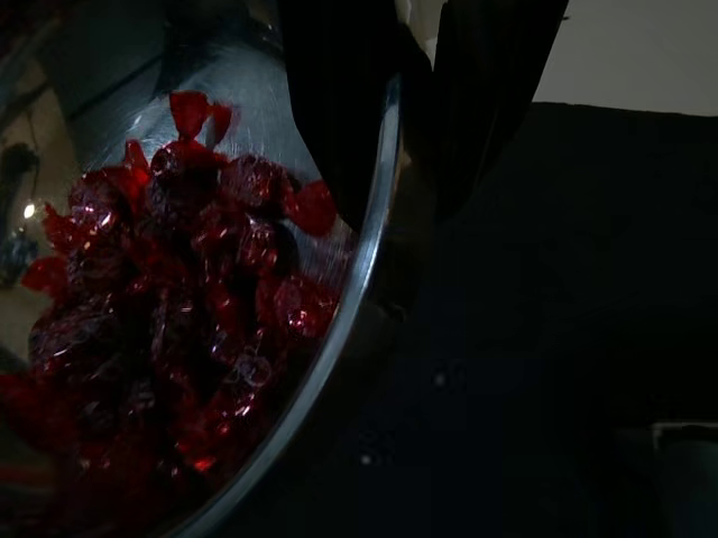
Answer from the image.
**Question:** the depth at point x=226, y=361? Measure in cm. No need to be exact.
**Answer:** Approximately 13 centimetres.

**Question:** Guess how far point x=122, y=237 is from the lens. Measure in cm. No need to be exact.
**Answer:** 15 centimetres from the camera.

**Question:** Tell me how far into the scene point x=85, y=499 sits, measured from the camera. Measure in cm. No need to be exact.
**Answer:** Looks like 13 centimetres.

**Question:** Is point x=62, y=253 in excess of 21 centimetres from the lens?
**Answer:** No.

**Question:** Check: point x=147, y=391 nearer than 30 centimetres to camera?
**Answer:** Yes.

